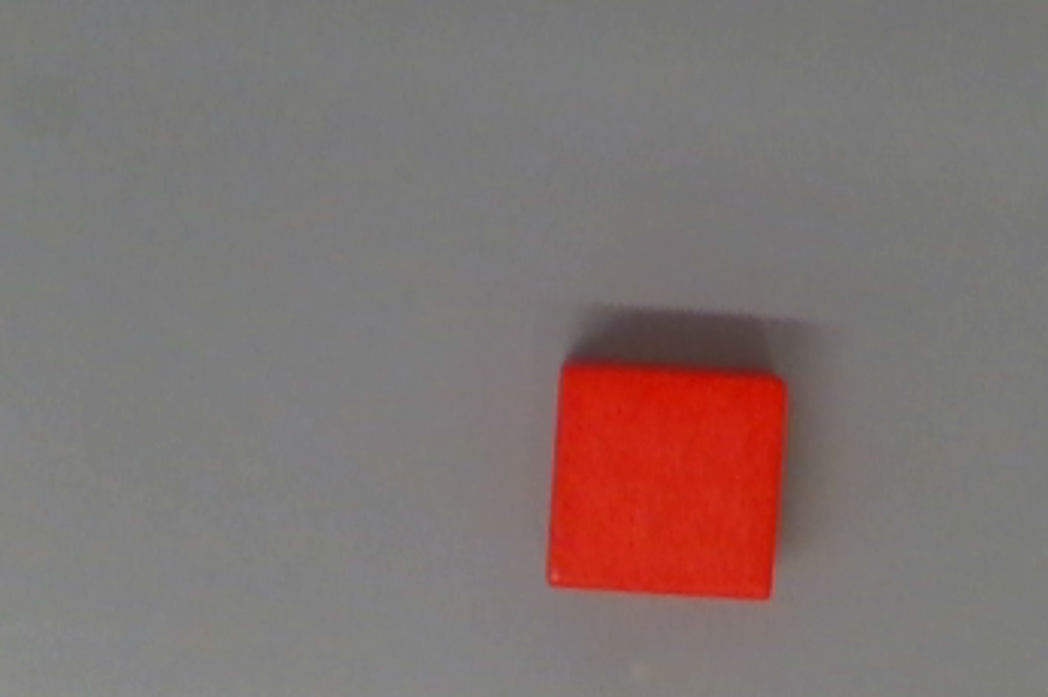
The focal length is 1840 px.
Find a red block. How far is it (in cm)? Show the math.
Location: (667, 450)
Edge pixels: (556, 473), (777, 487)
Size in the image = √((777 - 556)² + (487 - 473)²) = 221 px
Physical size ≈ 4.3 cm
Distance from the camera = focal length × physical size / size in the image = 1840 × 4.3 / 221 = 35.8 cm
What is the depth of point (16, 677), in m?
0.38
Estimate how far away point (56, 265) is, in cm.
37.5
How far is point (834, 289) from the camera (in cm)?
37.8
